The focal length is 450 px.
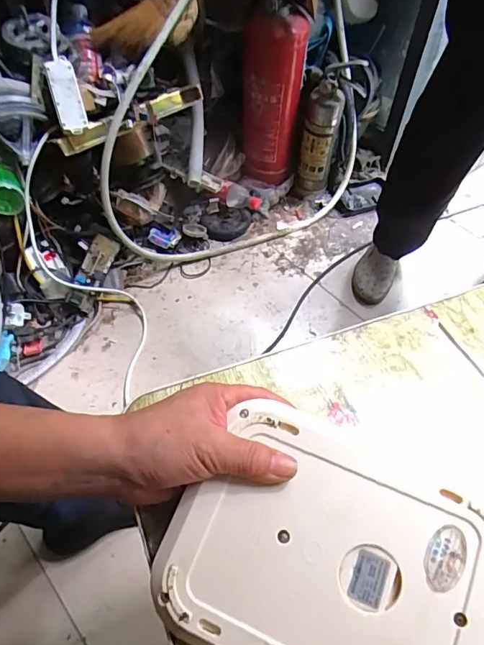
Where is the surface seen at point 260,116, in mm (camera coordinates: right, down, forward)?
(48, -525, 1164)

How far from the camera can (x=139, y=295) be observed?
3.557 feet

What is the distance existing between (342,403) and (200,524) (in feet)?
0.578

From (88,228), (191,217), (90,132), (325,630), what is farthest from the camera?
(191,217)

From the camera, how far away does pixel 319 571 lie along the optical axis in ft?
0.951

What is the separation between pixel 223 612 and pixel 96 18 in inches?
51.77

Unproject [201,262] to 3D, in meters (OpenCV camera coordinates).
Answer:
(-0.103, -0.152, 1.149)

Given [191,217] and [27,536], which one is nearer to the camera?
[27,536]

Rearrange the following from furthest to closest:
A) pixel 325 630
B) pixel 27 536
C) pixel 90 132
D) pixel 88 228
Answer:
pixel 88 228
pixel 90 132
pixel 27 536
pixel 325 630

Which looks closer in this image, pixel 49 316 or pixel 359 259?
pixel 49 316

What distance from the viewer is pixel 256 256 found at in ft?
3.836

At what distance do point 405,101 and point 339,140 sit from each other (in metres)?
0.234

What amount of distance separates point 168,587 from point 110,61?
114.7 cm

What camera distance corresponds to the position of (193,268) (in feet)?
3.745

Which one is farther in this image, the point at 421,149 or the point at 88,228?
the point at 88,228

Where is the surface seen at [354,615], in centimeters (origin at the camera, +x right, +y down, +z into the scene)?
(7.1, 18.6, 28.0)

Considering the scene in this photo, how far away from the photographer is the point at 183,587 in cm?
29.2

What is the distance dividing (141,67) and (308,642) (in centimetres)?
103.0

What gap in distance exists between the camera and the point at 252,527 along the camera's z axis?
0.304 metres

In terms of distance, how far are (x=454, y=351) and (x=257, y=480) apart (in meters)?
0.268

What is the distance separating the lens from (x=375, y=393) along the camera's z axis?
420 mm

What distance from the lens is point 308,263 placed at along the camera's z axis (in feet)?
3.825

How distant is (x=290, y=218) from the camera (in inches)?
50.17
